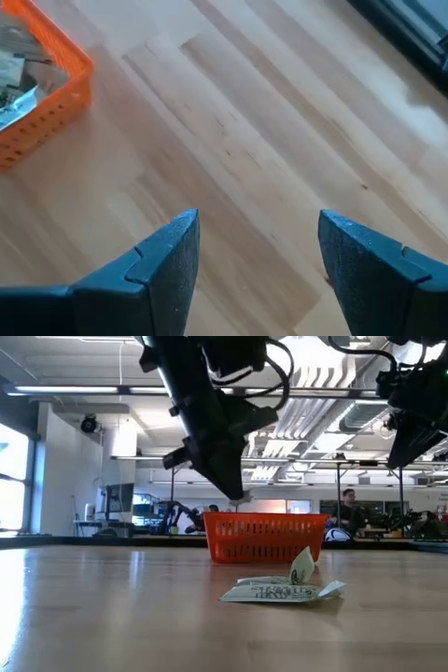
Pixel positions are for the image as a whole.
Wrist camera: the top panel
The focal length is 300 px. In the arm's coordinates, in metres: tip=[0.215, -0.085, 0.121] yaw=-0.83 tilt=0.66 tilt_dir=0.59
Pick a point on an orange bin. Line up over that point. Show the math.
Orange bin: at (25, 131)
Spot straight below the gripper: (227, 242)
Gap right in the image ≈ -0.141 m
Gap up in the image ≈ 0.068 m
Image right, in the arm's axes = (cos(yaw), sin(yaw)) = (cos(-0.83), sin(-0.83)) = (0.675, -0.738)
Image up, in the arm's axes = (-sin(yaw), cos(yaw)) = (0.738, 0.675)
Move = gap right × image right + gap up × image up = -0.141 × (0.675, -0.738) + 0.068 × (0.738, 0.675) = (-0.045, 0.150) m
New position = tip + move = (0.215, -0.085) + (-0.045, 0.150) = (0.170, 0.065) m
Length of the move = √((-0.045)² + 0.150²) = 0.157 m
Lined up before moving (within 0.02 m)? 0.157 ≥ 0.02, so no
